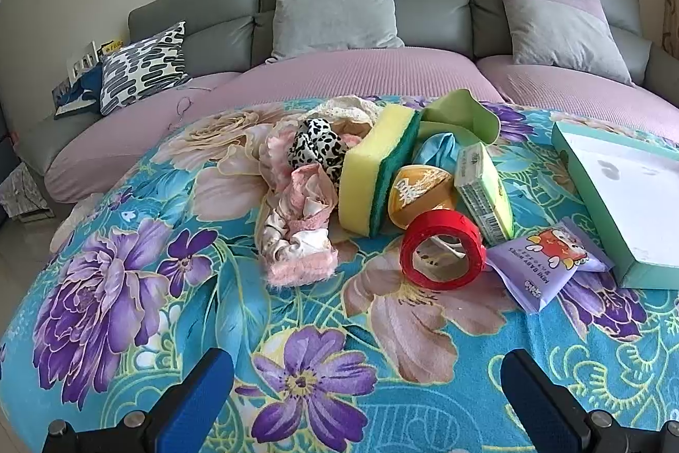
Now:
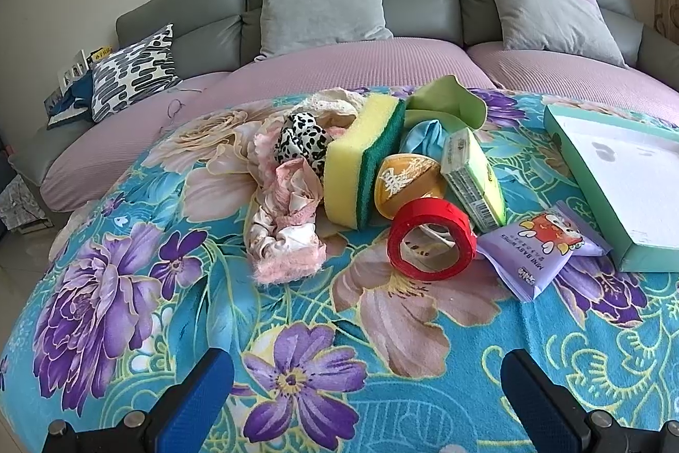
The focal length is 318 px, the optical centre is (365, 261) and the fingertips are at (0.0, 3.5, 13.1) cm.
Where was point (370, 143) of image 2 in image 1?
[387, 153]
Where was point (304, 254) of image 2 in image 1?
[318, 259]
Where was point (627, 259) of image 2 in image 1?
[629, 275]
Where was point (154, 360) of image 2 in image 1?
[159, 357]
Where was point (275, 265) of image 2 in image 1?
[289, 268]
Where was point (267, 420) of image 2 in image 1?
[275, 421]
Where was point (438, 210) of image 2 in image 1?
[451, 222]
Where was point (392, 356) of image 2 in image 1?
[401, 361]
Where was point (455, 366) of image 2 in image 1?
[462, 374]
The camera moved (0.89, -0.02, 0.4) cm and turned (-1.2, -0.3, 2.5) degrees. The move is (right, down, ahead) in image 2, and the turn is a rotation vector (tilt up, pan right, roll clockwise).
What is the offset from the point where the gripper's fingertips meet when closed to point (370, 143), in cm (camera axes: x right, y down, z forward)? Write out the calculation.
Match in image 1: (387, 153)
Lens distortion: small
Corrected for the turn = (387, 153) rotated by (1.2, 0.3, -2.5) degrees = (384, 145)
Parallax in x = 384 − 370 = 14 px
Pixels from centre = 384 − 365 = 19 px
Depth = (focal length × move right − pixels from centre × move ahead) ÷ parallax = (318 × 0.89 − 19 × 0.4) ÷ 14 = (283.02 − 7.6) ÷ 14 = 275.42 ÷ 14 = 19.7 cm
Right of the camera ≈ 0.3 cm
Down from the camera ≈ -7.6 cm
From the fingertips = (right, down, depth) − fingertips = (0.3, -7.6, 19.7) − (0.0, 3.5, 13.1) = (0.3, -11.1, 6.6) cm
If I closed now, would that point be between the fingertips? no
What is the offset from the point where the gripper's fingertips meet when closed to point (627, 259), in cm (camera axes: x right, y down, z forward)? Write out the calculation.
Match in image 1: (629, 275)
Lens distortion: too large to triangulate
Depth by eye ≈ 16.7 cm
Right of the camera ≈ 18.5 cm
Down from the camera ≈ -0.1 cm
From the fingertips = (right, down, depth) − fingertips = (18.5, -0.1, 16.7) − (0.0, 3.5, 13.1) = (18.5, -3.6, 3.6) cm
If I closed now, would that point be between the fingertips? no
